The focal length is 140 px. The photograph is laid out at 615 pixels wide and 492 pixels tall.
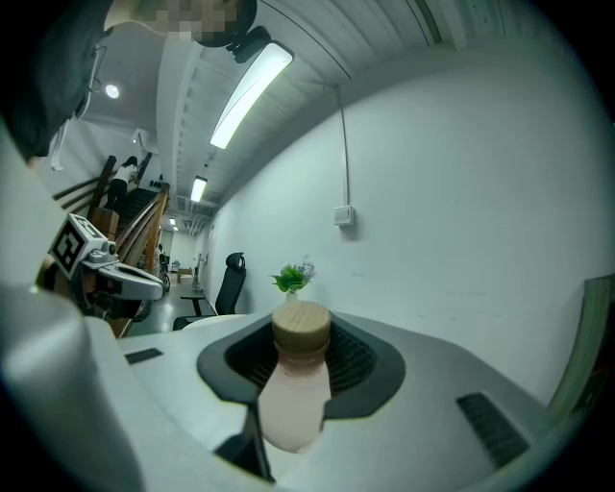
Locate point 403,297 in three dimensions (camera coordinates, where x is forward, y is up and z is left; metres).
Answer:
(0.462, -0.200, -0.355)

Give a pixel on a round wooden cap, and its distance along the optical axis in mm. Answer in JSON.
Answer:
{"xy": [301, 329], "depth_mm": 81}

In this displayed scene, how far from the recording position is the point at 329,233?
76.7 cm

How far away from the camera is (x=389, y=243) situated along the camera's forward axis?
21.03 inches

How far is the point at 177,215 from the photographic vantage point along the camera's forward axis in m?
4.445

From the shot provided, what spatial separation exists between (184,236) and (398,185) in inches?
279.08

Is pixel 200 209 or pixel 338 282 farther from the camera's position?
pixel 200 209

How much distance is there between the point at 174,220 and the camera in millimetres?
4647

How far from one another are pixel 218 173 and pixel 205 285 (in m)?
3.326

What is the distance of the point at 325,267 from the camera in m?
0.750

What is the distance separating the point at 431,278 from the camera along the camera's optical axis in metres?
0.402

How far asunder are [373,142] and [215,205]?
14.557 ft

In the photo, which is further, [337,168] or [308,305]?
[337,168]

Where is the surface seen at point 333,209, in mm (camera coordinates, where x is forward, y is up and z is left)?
(769, 182, -146)

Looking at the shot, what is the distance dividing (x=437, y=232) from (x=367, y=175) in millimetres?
412

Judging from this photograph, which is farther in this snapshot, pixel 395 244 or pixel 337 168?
pixel 337 168

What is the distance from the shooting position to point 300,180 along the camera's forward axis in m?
1.042

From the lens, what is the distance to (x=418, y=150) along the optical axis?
471 millimetres
